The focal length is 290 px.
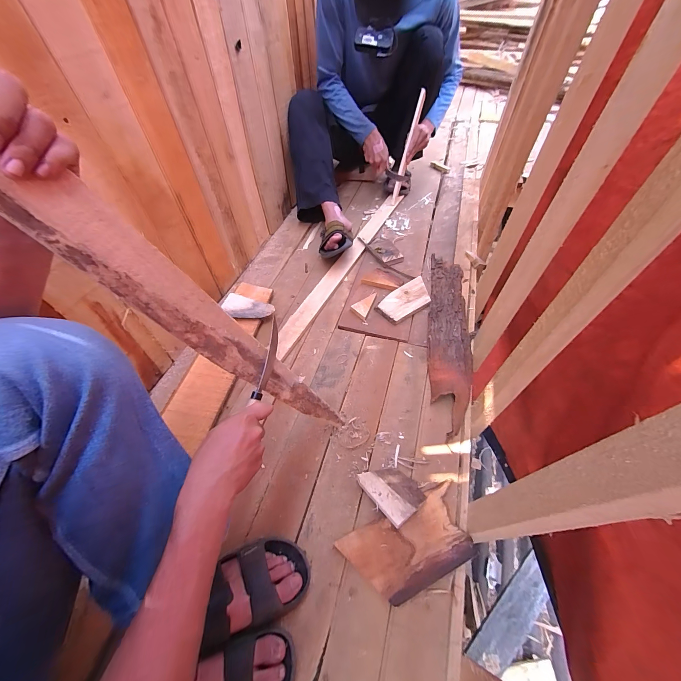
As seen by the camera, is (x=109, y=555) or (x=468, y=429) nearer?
(x=109, y=555)

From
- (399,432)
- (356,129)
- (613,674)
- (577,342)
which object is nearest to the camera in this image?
(613,674)

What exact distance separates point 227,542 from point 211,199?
2.539 feet

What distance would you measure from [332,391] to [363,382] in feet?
0.263

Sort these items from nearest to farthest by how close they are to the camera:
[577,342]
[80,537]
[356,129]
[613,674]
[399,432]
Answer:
[80,537] → [613,674] → [399,432] → [577,342] → [356,129]

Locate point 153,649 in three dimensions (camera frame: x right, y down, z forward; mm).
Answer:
(-152, 252, 237)

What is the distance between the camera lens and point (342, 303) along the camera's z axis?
86.7cm

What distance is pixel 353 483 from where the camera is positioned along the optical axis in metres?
0.569

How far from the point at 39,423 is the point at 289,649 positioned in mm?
452

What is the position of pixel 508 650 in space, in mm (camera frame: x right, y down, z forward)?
(434, 799, 749)

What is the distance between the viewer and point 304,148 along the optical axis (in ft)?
3.482

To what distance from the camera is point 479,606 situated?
2.793 feet

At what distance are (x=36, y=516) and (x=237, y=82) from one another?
965 mm

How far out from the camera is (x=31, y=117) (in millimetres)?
208

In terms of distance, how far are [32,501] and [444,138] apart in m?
2.039

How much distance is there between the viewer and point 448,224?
1090 mm

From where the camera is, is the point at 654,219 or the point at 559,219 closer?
the point at 654,219

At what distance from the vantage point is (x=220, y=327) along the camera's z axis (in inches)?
14.48

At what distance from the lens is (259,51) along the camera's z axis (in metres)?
0.816

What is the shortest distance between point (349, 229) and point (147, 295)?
0.850 metres

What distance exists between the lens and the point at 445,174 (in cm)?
135.0

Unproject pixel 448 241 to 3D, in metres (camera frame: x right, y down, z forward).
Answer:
(0.383, -0.351, 1.027)

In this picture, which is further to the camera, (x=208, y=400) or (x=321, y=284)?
(x=321, y=284)
